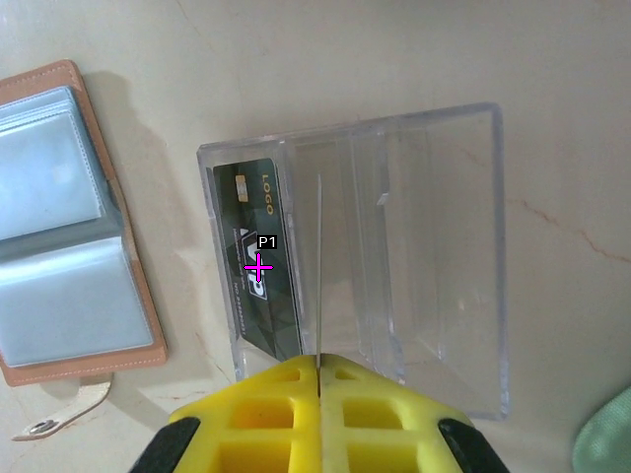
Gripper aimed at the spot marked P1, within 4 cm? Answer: Yes
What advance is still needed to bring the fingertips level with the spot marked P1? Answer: Looks like 6.7 cm.
